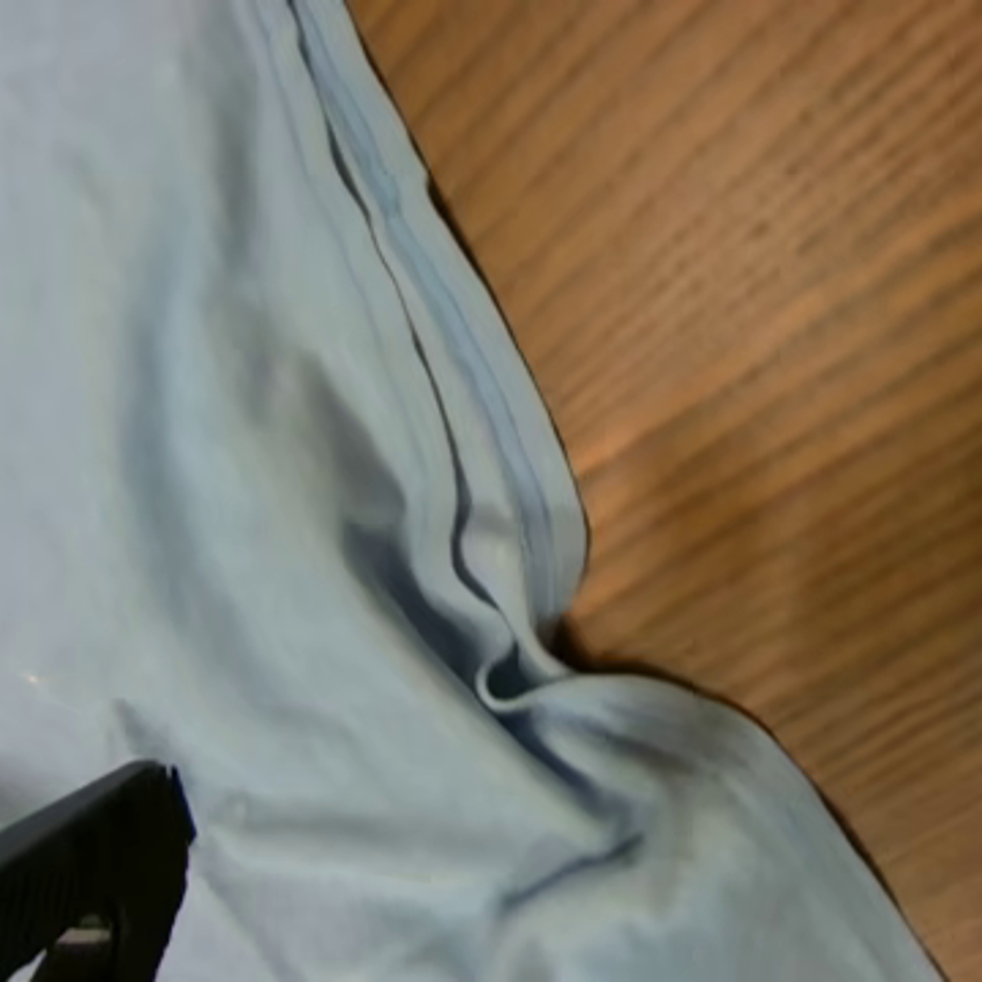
Prompt: What forward distance along the gripper's pointing direction separates the fingertips from the rumpled hem @ (497,628), in cm?
Response: 11.1

Prompt: left/right distance from the fingertips to the rumpled hem @ (497,628)
(Unit: cm)
Response: 2.5 to the left

